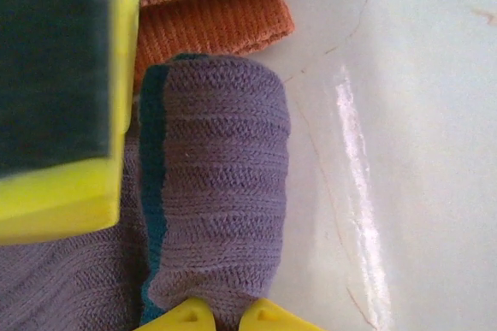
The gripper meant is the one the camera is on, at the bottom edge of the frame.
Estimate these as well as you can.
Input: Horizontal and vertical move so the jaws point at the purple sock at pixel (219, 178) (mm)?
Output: Left by 3 mm / up by 40 mm.
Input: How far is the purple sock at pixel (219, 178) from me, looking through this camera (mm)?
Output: 83 mm.
